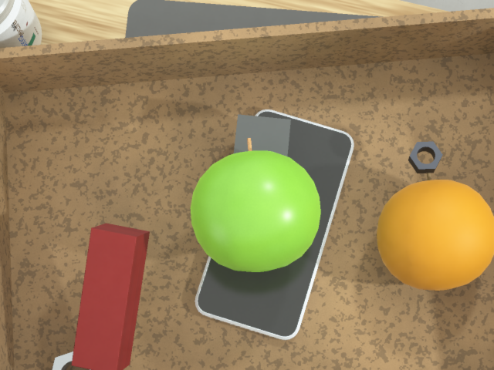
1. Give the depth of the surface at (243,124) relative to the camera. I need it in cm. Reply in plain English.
About 70.7 cm from the camera.
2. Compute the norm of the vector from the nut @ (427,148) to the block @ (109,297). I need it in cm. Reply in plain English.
Straight line: 23.4 cm.
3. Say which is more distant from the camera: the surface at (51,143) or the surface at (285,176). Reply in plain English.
The surface at (51,143), by depth.
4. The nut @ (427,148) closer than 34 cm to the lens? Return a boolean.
false
